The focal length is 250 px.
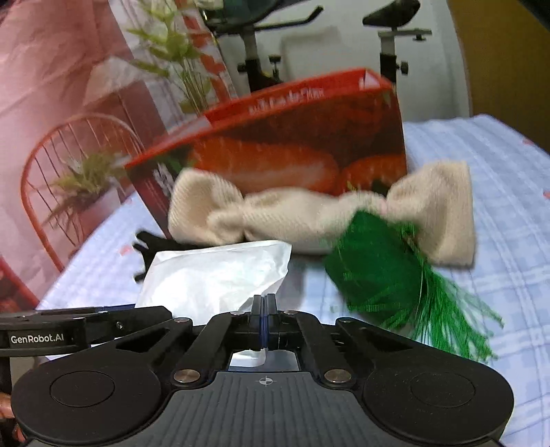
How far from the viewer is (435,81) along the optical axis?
30.57 inches

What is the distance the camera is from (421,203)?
146mm

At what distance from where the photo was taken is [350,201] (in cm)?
18.2

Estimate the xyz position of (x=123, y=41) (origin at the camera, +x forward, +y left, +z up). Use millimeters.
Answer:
(536, 442, 630)

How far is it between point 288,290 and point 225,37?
1.373 meters

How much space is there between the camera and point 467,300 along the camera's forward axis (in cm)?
12.9

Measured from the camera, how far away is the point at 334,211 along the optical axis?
18.2cm

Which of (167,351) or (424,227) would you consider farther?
(424,227)

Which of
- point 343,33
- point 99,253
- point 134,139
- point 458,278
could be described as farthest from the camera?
point 343,33

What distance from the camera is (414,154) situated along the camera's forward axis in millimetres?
298

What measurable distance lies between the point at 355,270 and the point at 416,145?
29.8 cm

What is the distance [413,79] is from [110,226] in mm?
1270

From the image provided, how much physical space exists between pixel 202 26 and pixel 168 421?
1.161 m

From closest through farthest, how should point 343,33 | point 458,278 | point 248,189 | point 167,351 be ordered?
point 167,351
point 458,278
point 248,189
point 343,33

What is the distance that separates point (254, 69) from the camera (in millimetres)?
937

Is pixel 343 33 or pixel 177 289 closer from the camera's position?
pixel 177 289

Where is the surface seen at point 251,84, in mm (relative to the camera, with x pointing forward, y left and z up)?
(998, 52, 694)

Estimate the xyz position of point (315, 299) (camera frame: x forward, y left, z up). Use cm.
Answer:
(18.8, -4.0, -4.5)

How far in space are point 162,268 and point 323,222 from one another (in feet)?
0.430

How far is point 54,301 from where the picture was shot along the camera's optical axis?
1.169ft

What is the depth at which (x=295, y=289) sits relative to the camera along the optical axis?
0.203 meters

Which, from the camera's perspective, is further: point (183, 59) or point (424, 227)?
point (183, 59)

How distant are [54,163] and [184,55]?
594 mm
